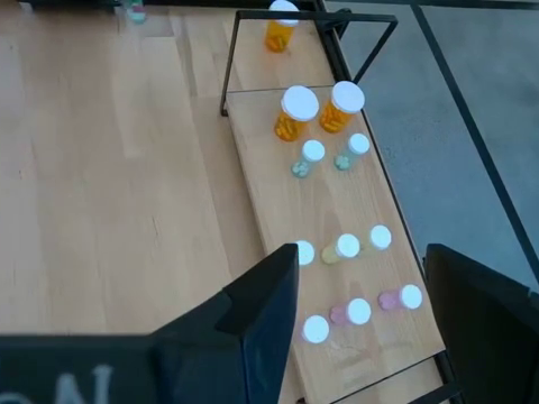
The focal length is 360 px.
To decrease the gap between the white cap located at (300, 104) and the pink bottle located at (403, 297) by moving only the white cap located at (300, 104), do I sweep it left or right in the image? Answer: right
Suppose a robot must pull the pink bottle located at (403, 297), not push it, so it ends up further off-centre in the image. Which side of the pink bottle located at (403, 297) should the gripper hold, left or right? Answer: right
